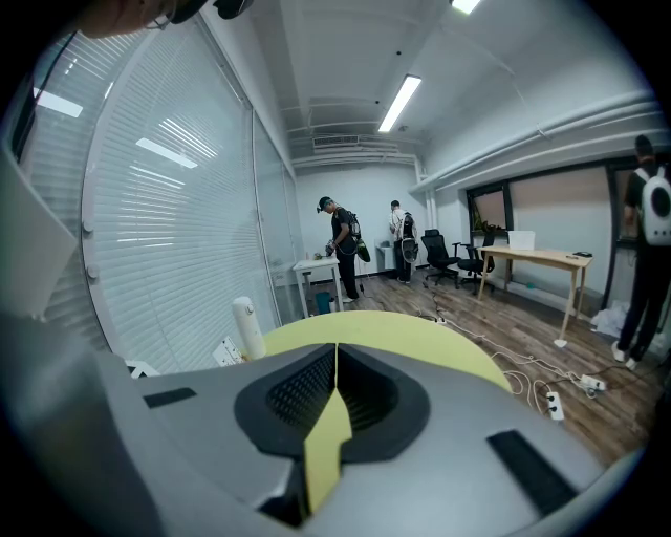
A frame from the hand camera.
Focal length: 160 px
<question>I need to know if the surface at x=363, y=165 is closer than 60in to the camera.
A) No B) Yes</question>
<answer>A</answer>
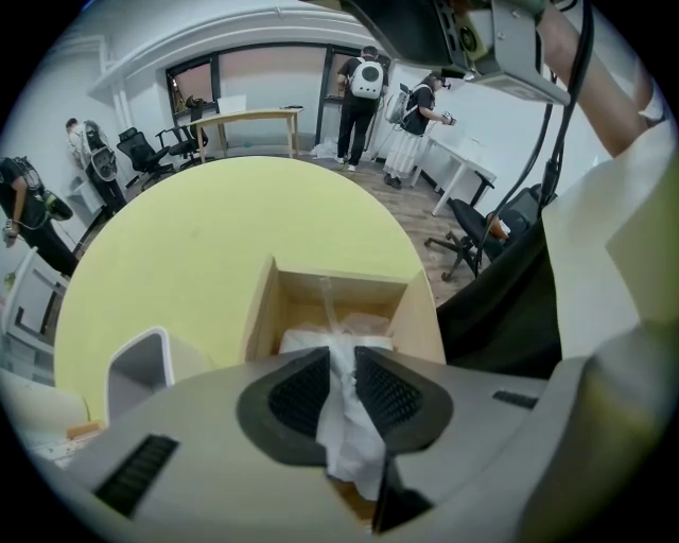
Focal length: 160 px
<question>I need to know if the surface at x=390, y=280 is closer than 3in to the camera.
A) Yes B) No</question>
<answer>B</answer>
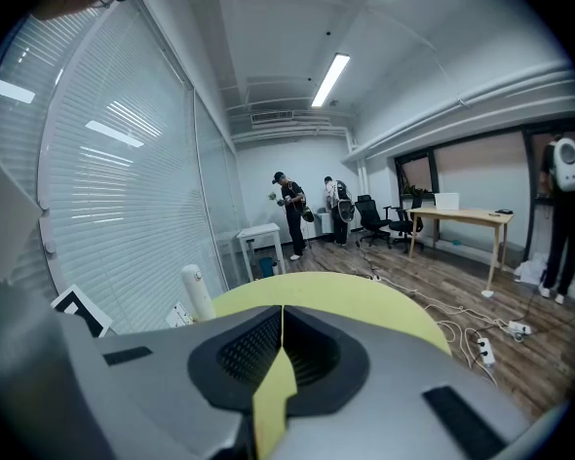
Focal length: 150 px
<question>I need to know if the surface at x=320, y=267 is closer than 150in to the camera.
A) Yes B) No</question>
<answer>A</answer>
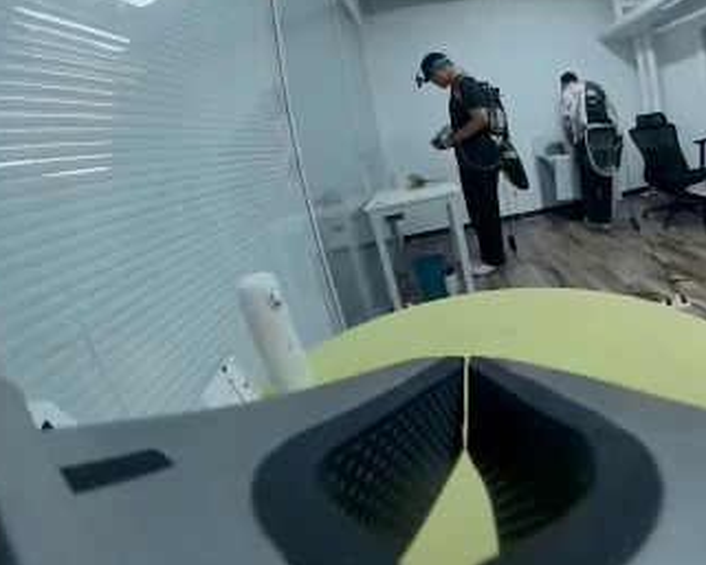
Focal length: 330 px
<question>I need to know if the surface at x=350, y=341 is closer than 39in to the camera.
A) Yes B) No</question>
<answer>A</answer>
